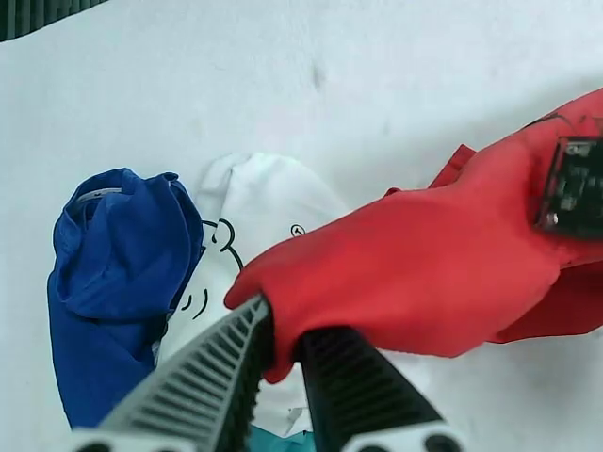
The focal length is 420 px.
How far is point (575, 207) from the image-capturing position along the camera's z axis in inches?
5.64

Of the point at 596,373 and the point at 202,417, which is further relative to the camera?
the point at 596,373

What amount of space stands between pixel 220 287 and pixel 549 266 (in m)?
0.186

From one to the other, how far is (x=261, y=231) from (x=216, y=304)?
0.057 meters

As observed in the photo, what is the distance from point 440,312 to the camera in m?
0.130

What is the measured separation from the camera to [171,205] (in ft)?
0.995

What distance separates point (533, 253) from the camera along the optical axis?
0.147 meters

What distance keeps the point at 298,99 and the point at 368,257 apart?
0.846ft

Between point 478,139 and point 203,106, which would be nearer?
point 478,139

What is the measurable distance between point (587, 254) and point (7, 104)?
538 millimetres

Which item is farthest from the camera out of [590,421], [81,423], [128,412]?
[81,423]

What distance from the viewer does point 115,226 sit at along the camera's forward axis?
1.085 ft

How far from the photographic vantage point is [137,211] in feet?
1.044

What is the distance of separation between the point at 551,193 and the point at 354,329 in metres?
0.088

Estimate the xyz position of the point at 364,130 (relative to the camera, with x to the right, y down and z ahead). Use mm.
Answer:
(49, -76, 335)

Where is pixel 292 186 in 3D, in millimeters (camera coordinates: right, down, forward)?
(-7, -30, 321)

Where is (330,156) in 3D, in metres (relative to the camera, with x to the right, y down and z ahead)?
(0.022, -0.056, 0.340)

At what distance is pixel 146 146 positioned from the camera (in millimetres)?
395

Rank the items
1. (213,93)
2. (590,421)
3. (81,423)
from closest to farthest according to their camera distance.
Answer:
(590,421) < (81,423) < (213,93)

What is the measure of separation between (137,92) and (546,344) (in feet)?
1.308

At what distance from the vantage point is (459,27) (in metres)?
0.326

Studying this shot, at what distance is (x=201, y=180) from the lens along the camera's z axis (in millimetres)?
371

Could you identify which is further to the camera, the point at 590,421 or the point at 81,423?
the point at 81,423
